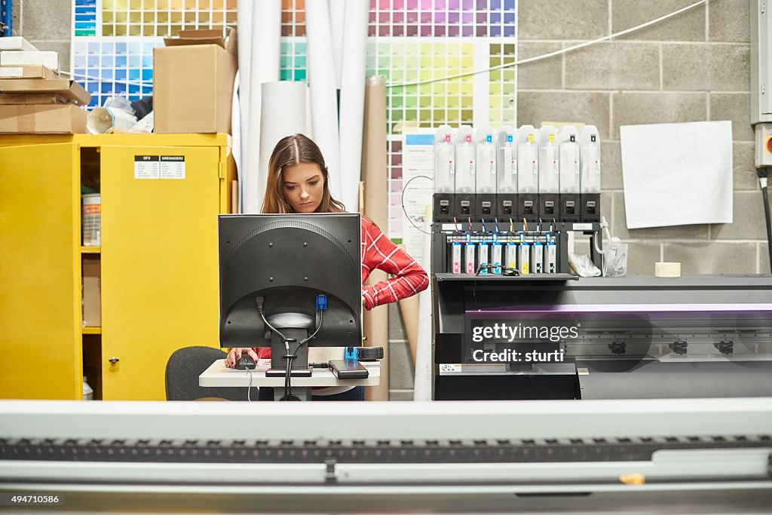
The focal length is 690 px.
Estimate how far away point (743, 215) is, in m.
3.861
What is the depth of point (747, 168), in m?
3.848
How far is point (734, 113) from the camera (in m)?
3.834
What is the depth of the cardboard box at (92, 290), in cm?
338.9
